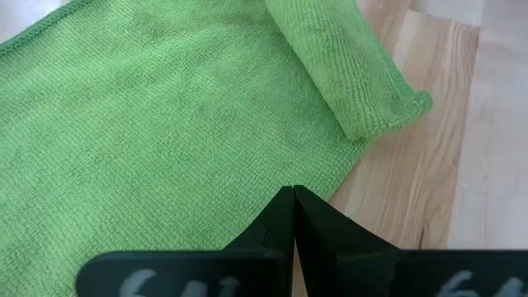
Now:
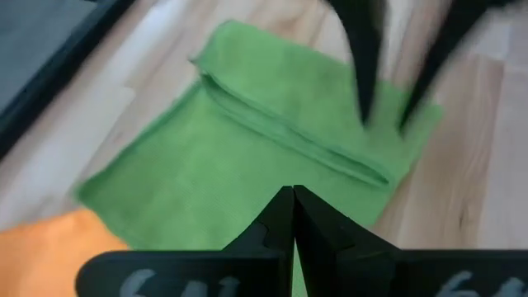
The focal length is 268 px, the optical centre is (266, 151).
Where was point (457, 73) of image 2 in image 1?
[423, 39]
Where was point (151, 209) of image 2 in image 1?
out of view
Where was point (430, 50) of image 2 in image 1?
moved
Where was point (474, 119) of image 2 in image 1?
[443, 97]
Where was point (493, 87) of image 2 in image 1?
[466, 58]
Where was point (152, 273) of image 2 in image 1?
on the gripper
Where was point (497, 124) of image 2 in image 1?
[471, 105]
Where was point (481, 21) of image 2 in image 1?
moved
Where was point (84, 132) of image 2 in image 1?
out of view
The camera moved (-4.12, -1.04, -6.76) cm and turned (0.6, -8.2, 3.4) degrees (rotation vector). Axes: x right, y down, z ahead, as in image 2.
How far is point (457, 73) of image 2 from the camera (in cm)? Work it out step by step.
Same point in image 1: (423, 39)
Lens distortion: small
Corrected for the turn = (423, 39) rotated by (-0.6, 8.2, -3.4) degrees = (471, 20)
Shift in y = 20 - 73 = -53 px
Pixels from centre = 20 - 151 = -131 px
Depth = (focal length * move down - pixels from centre * move ahead) / shift = (268 * (-1.04) - (-131) * (-6.76)) / (-53) = (-278.72 - 885.56) / (-53) = -1164.28 / (-53) = 22.0 cm
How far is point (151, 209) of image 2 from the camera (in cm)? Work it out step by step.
Same point in image 1: out of view, so can't triangulate
Estimated depth: about 21.2 cm
